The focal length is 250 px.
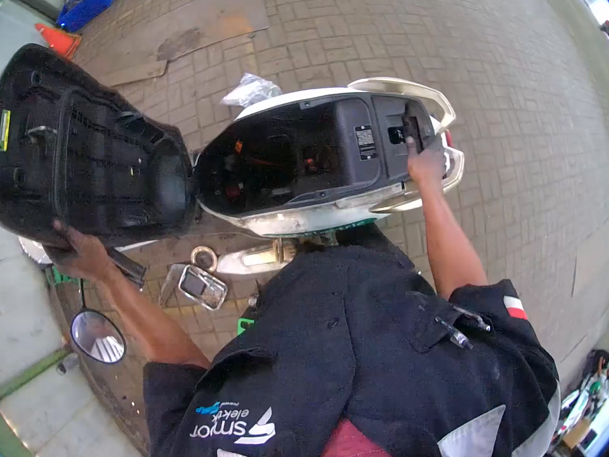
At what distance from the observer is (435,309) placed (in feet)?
0.752

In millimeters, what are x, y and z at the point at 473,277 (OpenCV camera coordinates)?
(269, 79, 323)

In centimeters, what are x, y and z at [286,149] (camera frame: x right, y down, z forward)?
(-5.6, -24.7, 75.8)

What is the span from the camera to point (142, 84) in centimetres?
134.3

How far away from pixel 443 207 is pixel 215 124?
4.536ft

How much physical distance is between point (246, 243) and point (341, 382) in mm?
1248

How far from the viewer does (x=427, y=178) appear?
0.467 meters

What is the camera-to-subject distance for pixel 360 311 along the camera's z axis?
0.257 meters

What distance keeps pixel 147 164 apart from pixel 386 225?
1231mm

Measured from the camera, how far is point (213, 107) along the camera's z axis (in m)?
1.352

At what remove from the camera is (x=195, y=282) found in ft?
4.693

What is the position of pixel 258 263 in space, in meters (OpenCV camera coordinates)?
(-0.251, 0.191, 1.338)

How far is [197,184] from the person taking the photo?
81.1 cm

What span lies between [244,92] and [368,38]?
91.4 centimetres

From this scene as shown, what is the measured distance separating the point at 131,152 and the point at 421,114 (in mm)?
679

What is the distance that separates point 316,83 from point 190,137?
840 millimetres

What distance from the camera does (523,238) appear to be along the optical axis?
1.394m

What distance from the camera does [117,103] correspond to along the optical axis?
0.366 metres
